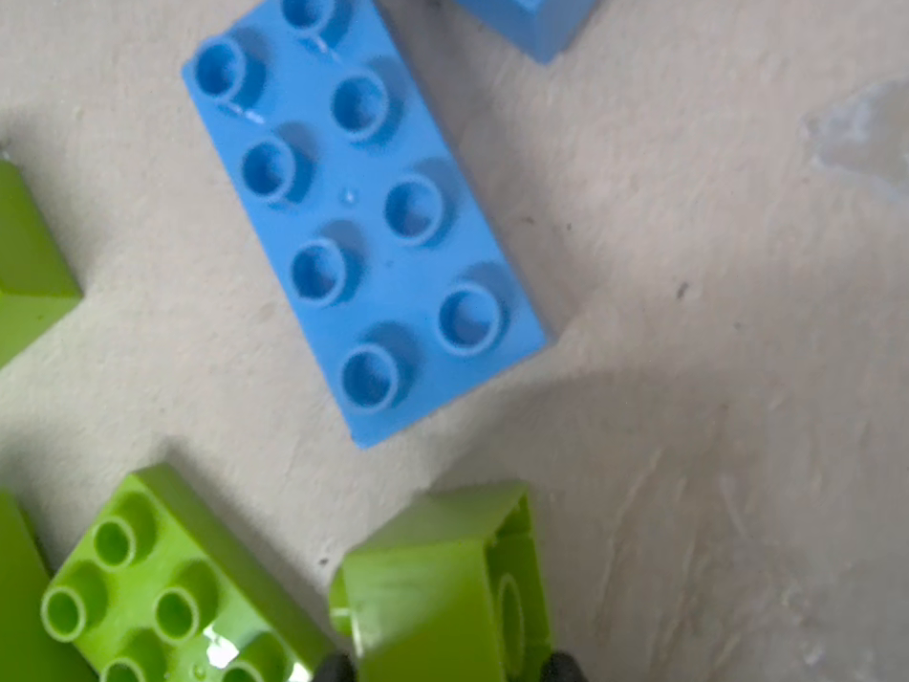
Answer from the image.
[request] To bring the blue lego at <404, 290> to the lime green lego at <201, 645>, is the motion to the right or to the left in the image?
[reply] left
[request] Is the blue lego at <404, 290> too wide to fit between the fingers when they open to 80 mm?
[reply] No.
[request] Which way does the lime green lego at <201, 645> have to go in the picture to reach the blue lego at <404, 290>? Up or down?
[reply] up
